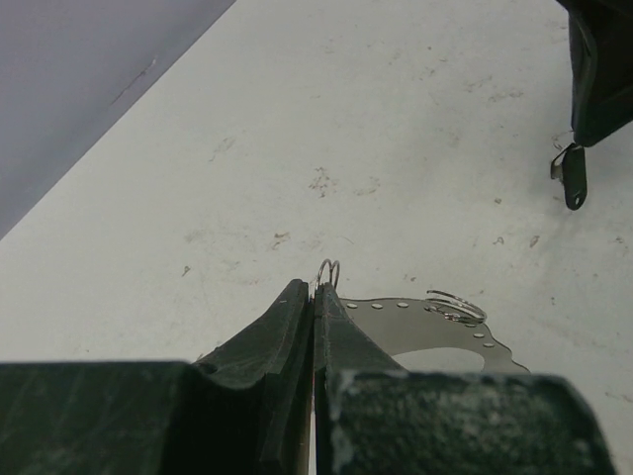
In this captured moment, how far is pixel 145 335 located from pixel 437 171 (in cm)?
29.4

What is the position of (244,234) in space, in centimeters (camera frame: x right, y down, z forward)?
(-6.7, -0.3, 40.6)

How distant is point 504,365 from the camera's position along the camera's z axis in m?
0.272

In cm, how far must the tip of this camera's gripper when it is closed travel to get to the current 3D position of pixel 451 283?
19.3

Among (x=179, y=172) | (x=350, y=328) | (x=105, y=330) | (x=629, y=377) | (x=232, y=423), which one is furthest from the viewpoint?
(x=179, y=172)

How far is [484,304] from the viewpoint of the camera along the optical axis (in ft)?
0.974

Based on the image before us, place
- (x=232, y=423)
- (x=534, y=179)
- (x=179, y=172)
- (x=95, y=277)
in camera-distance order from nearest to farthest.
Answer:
(x=232, y=423)
(x=534, y=179)
(x=95, y=277)
(x=179, y=172)

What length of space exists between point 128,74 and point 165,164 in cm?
23.3

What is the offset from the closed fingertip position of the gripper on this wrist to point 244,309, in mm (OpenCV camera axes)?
(-59, 41, 211)

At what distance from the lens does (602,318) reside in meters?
0.267

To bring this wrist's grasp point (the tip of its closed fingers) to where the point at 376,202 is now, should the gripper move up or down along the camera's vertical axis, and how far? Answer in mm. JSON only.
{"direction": "up", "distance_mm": 49}

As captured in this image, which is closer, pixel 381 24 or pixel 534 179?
pixel 534 179

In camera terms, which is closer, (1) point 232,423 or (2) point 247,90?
(1) point 232,423

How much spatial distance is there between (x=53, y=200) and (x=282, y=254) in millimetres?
349

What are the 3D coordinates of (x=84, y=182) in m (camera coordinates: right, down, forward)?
(-0.290, -0.069, 0.542)

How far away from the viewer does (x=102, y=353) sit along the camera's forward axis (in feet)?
1.261

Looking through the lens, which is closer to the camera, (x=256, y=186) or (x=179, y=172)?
(x=256, y=186)

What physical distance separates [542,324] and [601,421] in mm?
64

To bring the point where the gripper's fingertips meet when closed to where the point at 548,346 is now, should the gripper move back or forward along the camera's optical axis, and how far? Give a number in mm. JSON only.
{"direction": "forward", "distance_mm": 119}

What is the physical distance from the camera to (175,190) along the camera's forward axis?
1.559 feet

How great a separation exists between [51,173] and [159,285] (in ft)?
1.002

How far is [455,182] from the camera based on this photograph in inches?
14.17

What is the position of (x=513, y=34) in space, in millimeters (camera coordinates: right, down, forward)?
(204, -210, 435)

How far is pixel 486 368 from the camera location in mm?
275

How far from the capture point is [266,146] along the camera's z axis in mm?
464

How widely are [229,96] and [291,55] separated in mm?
94

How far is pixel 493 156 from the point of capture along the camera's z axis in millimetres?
361
